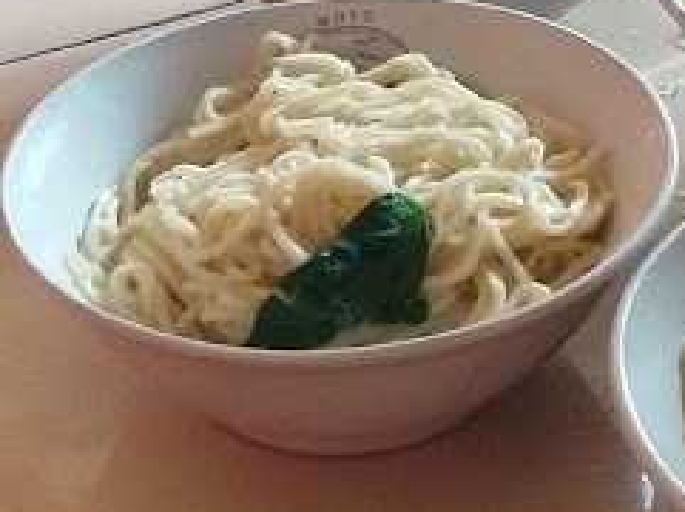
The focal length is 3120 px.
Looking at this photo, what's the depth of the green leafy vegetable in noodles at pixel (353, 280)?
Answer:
Roughly 0.810 metres
